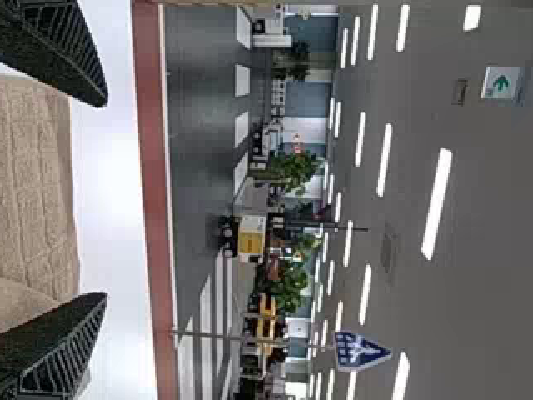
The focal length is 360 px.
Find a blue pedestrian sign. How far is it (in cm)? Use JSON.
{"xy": [360, 354], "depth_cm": 315.2}
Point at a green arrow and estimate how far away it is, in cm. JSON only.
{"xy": [502, 82], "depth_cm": 259.6}
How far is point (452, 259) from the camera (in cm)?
357.5
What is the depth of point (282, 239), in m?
13.61
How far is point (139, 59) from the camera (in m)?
2.41
